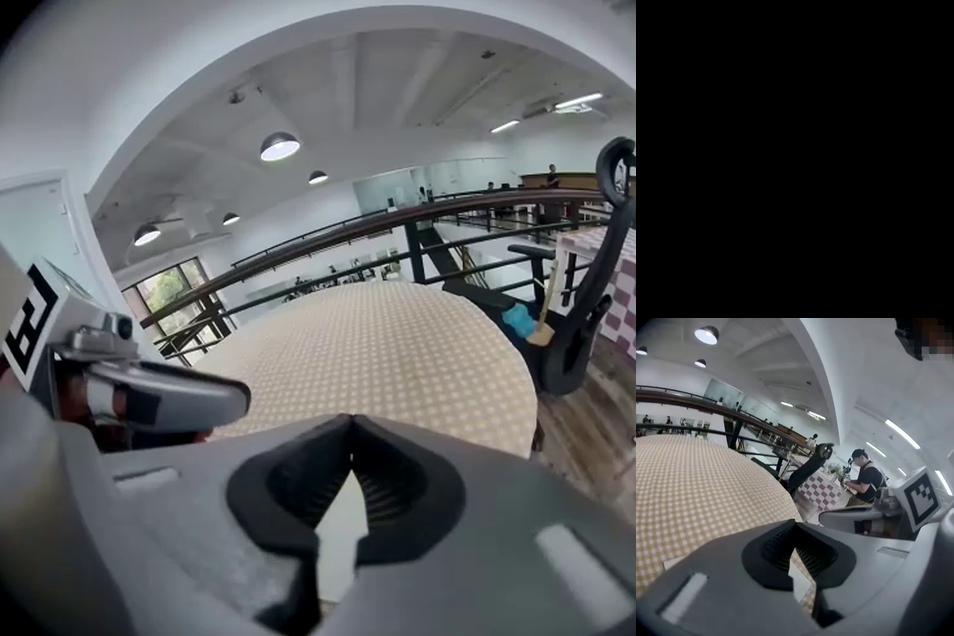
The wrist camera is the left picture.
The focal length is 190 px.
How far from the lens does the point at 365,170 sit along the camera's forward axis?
5.762 meters

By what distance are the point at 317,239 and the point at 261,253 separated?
24.138 feet

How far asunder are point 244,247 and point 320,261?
3.133m

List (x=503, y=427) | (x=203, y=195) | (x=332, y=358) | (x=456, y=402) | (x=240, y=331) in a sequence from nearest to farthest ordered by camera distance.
(x=503, y=427) → (x=456, y=402) → (x=332, y=358) → (x=240, y=331) → (x=203, y=195)

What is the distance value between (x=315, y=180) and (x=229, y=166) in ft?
7.826

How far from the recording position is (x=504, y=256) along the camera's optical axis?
8.952ft

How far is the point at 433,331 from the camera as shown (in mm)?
388

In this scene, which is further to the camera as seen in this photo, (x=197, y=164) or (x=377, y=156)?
(x=377, y=156)

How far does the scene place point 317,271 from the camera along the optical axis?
783.7 centimetres

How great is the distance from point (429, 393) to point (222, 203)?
7.477 metres

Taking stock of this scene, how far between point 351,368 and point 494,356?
0.941ft

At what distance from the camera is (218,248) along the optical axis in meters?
7.446

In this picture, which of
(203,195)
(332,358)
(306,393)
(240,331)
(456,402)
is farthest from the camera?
(203,195)

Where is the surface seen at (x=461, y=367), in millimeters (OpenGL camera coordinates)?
(248, -89, -280)

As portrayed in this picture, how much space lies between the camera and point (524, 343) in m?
0.527

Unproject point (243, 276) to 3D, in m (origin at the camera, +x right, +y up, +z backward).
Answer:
(-0.453, 0.252, -1.162)

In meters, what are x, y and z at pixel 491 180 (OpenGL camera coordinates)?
(5.569, 4.741, -4.106)

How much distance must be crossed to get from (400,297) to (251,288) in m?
8.397

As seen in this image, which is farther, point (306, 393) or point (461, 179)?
point (461, 179)

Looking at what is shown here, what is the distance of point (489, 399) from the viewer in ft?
0.690

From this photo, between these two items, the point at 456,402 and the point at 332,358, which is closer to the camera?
the point at 456,402

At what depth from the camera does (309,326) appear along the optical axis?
65.6 cm

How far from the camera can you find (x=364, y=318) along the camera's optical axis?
56.0 centimetres
